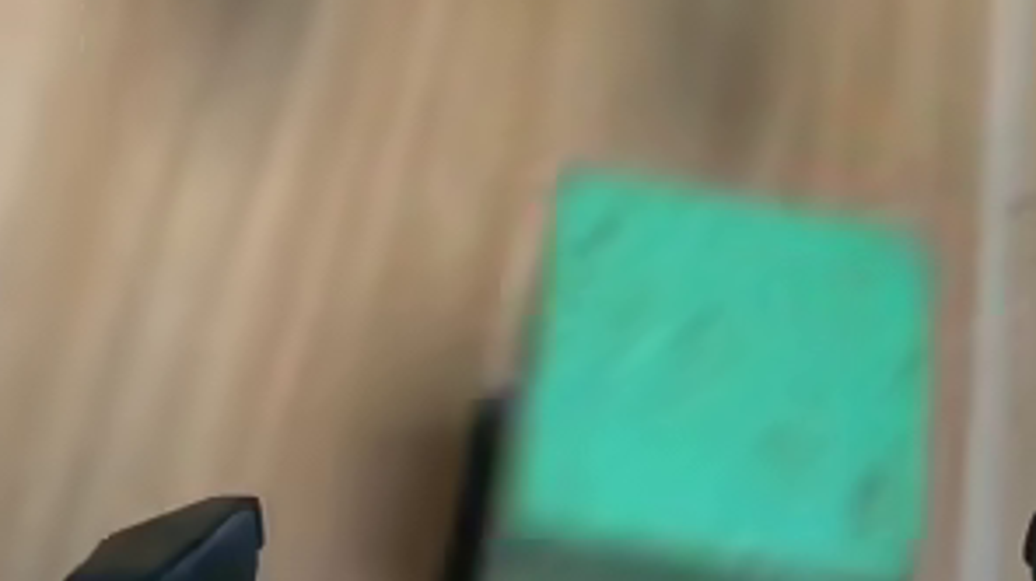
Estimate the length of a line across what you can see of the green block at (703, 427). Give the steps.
True size ≈ 4.3 cm
Edge pixels: (520, 396), (930, 466)
Apparent size = √((930 - 520)² + (466 - 396)²) = 416 px
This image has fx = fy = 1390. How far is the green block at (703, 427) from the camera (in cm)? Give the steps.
Depth = focal length × true size / apparent size = 1390 × 4.3 / 416 = 14.4 cm
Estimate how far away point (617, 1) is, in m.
0.247
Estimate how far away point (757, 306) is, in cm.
14.7
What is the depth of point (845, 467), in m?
0.141
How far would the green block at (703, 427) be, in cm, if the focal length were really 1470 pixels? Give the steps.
Depth = focal length × true size / apparent size = 1470 × 4.3 / 416 = 15.2 cm
